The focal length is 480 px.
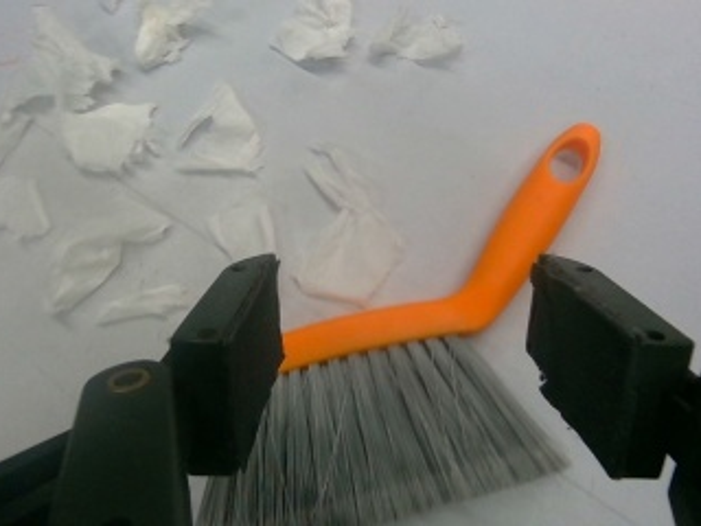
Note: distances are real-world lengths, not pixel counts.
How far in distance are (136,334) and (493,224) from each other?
0.170m

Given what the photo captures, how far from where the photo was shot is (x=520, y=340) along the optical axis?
200 millimetres

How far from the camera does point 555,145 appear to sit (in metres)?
0.213

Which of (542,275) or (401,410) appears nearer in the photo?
(542,275)

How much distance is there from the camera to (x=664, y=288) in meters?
0.200

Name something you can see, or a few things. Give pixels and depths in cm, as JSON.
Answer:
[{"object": "hand brush", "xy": [426, 362], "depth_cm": 18.6}]

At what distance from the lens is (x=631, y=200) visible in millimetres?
214

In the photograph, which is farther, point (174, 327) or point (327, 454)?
point (174, 327)

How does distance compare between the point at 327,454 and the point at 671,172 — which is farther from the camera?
the point at 671,172

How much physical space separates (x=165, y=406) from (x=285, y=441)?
0.431 ft

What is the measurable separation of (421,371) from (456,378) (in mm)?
14

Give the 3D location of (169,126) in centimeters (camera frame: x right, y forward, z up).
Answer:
(-9.5, 25.2, 7.2)

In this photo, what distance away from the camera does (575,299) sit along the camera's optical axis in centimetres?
8.2

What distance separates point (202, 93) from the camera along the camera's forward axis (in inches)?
10.10

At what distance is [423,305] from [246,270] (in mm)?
110

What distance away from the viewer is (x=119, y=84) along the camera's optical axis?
0.866 ft

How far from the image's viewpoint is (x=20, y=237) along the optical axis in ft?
0.789

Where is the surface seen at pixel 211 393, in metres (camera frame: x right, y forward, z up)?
(-0.021, 0.071, -0.019)
